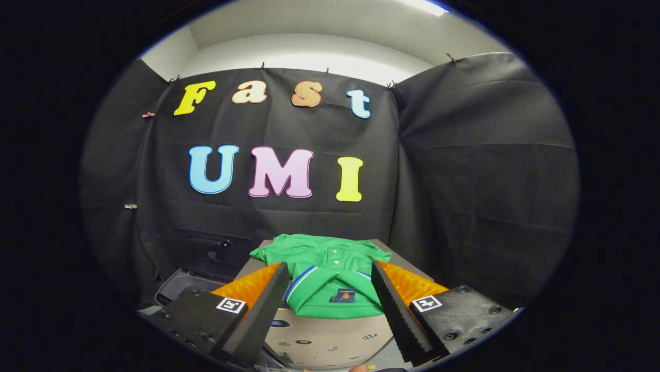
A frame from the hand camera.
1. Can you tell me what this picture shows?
It's a fisheye view from a gripper with open jaws, facing a green collared shirt on a table, with black curtains behind it bearing colourful letters that spell "Fast UMI".
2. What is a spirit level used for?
A spirit level is used to check whether a surface is perfectly horizontal or vertical.
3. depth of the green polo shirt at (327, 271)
10.6in
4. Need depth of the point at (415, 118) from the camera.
36.1in
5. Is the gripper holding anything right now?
It doesn't seem to be gripping anything; its jaws are open on either side of the garment in front of it.
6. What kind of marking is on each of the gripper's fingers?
Each finger has a small black-and-white square marker on it.
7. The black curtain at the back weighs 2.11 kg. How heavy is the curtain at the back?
The curtain at the back weighs 2.11 kg.
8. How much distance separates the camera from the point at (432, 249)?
31.1in
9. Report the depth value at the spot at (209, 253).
18.0in
